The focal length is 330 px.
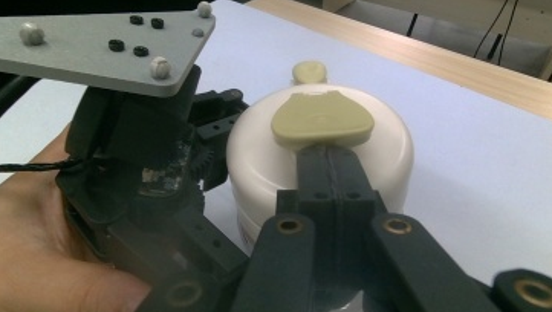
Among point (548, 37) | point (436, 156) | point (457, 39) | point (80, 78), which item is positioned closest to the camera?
point (80, 78)

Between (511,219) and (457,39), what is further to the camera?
(457,39)

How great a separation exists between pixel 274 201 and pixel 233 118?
0.291 ft

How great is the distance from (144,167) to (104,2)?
0.766 meters

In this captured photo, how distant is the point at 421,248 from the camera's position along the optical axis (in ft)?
0.198

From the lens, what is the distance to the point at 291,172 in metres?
0.109

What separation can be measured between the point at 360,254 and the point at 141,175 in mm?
89

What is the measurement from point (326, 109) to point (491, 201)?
19.2 centimetres

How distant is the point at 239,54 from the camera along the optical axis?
0.410m

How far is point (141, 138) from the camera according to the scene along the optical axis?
114 millimetres

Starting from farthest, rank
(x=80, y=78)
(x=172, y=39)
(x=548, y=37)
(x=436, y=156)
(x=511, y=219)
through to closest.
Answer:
(x=548, y=37) > (x=436, y=156) > (x=511, y=219) > (x=172, y=39) > (x=80, y=78)

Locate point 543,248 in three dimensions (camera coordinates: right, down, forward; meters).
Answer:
(0.176, 0.061, 0.208)

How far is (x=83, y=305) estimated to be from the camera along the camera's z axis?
0.390 feet

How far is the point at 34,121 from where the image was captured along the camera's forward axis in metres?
0.352

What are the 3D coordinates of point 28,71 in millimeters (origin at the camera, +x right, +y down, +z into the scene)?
(-64, -22, 89)

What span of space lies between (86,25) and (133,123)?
0.034 metres

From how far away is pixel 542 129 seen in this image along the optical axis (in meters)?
0.280

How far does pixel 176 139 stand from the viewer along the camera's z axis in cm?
11.5

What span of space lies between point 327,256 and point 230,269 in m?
0.052

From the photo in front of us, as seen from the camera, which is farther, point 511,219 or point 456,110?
point 456,110

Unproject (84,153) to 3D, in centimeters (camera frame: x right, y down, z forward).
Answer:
(-6.6, -0.1, 11.8)

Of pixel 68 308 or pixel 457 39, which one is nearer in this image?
pixel 68 308

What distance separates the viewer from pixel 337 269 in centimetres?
8.0
